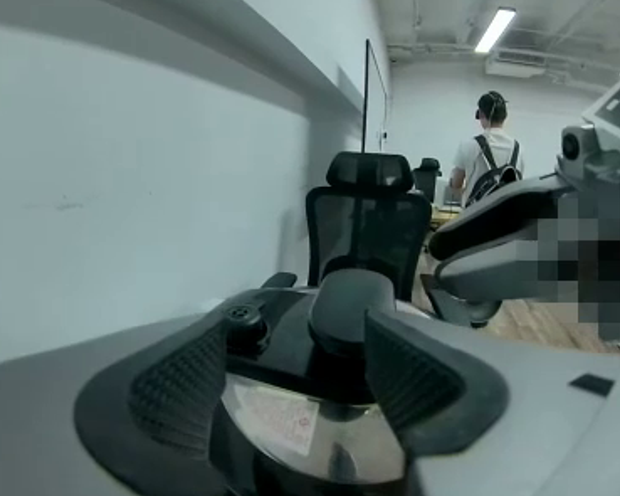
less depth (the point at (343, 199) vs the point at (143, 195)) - The point at (143, 195)
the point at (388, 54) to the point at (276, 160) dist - 441 centimetres
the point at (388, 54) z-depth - 364 centimetres
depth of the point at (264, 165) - 87 centimetres
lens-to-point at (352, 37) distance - 121 centimetres
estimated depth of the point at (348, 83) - 123 centimetres
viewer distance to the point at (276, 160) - 95 centimetres
